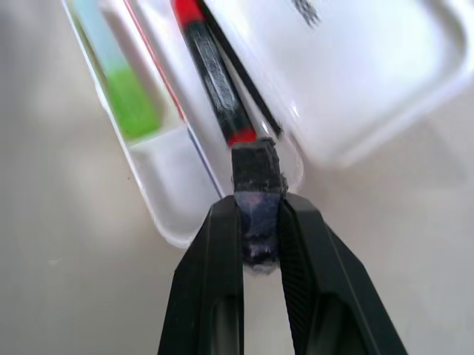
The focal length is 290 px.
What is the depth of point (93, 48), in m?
0.177
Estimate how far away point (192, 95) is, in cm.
18.8
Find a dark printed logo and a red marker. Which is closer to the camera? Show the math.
Dark printed logo: pixel (312, 14), depth ~ 14.4 cm
Red marker: pixel (235, 125), depth ~ 16.8 cm
Depths: 14.4 < 16.8
Answer: dark printed logo
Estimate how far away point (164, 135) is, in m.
0.170
